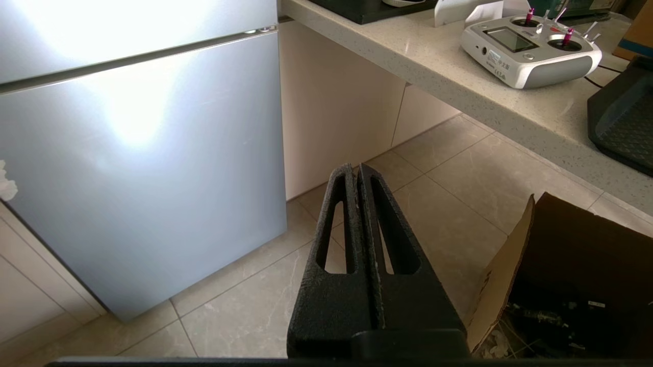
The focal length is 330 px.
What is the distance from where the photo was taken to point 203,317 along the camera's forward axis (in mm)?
1093

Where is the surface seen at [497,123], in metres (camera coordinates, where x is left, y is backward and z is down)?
(-0.261, -0.505, -0.094)

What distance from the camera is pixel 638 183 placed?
397 millimetres

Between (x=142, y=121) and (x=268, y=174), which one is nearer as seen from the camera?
(x=142, y=121)

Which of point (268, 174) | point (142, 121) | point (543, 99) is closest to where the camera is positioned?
point (543, 99)

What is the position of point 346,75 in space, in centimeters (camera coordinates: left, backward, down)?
(-6.5, -114.0, -37.8)

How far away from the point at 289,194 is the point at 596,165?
3.428ft

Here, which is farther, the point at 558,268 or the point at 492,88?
the point at 558,268

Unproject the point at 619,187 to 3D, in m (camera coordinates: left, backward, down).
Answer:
(-0.373, -0.417, 0.004)

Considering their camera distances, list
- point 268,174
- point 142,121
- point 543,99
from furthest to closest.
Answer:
point 268,174 → point 142,121 → point 543,99

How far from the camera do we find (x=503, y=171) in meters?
1.774

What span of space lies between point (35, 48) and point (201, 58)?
0.888ft

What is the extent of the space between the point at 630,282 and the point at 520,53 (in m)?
1.030

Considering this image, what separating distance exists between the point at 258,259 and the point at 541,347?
1041 mm

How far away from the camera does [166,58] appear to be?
655mm

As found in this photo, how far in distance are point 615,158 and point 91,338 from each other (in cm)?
136.0

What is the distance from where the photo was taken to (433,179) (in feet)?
5.519

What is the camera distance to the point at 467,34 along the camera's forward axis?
1.913 feet

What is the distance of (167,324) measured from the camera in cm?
106.7

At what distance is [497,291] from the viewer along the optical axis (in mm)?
908

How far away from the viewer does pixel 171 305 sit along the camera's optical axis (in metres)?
1.113

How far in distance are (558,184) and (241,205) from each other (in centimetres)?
164.0

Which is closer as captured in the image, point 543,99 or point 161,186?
point 543,99
